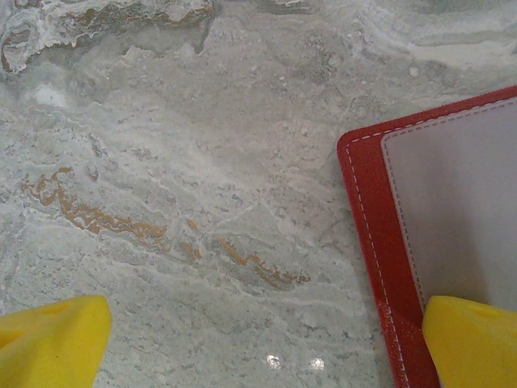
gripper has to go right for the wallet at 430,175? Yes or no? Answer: yes
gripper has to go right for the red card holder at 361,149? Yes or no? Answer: yes
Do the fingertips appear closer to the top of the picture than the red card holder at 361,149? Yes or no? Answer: no
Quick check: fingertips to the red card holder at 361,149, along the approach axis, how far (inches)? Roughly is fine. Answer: ~1 inch
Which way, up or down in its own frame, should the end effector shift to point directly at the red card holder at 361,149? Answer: up
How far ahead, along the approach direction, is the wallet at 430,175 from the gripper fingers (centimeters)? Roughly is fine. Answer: ~2 centimeters
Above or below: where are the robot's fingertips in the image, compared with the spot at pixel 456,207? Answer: below
